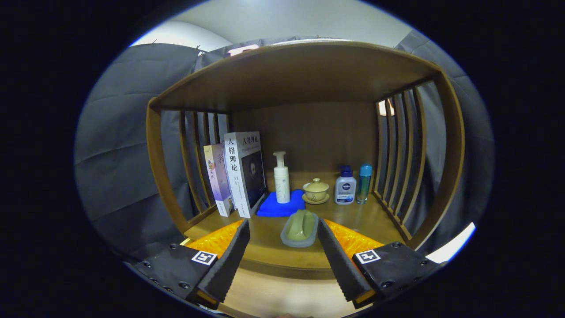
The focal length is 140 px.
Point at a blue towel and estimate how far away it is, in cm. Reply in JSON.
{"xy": [271, 209], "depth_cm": 38.2}
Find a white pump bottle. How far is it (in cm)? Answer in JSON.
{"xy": [281, 170], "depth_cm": 41.5}
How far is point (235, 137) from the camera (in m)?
0.32
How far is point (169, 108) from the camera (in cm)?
23.7
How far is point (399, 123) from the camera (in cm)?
25.0
